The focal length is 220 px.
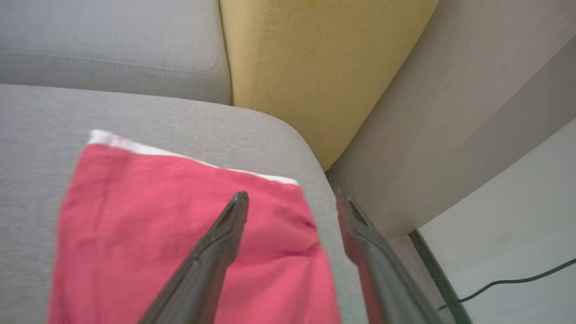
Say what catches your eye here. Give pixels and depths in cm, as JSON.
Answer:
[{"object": "folded garment", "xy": [180, 234], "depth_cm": 17.4}]

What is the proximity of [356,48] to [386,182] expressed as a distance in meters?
0.290

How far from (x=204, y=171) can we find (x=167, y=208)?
52mm

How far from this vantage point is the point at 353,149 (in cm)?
60.1

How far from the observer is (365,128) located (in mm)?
558

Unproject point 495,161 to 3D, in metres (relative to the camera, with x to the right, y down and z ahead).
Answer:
(0.432, -0.040, 0.450)

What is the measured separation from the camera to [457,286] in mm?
618

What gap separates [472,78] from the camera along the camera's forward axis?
350 millimetres

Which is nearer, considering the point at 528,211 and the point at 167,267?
the point at 167,267

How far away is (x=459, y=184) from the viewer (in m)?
0.509

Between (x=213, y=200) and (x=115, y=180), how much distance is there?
82 millimetres

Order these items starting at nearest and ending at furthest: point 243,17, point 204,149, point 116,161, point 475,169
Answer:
1. point 116,161
2. point 204,149
3. point 243,17
4. point 475,169

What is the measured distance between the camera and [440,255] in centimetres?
66.5

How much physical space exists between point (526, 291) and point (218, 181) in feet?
2.329

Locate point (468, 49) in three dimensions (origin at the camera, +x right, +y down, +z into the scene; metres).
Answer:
(0.296, -0.216, 0.352)

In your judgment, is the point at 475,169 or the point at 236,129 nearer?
the point at 236,129

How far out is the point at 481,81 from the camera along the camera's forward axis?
1.109ft

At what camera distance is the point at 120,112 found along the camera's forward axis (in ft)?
0.811
